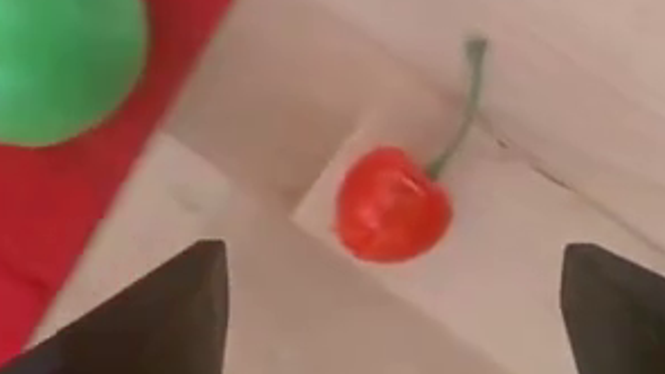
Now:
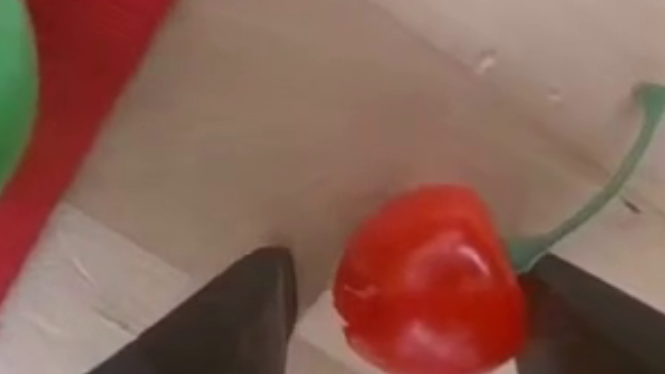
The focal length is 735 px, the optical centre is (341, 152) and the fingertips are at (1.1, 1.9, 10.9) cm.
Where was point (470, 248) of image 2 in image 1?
[406, 179]
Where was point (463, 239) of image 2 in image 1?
[402, 175]
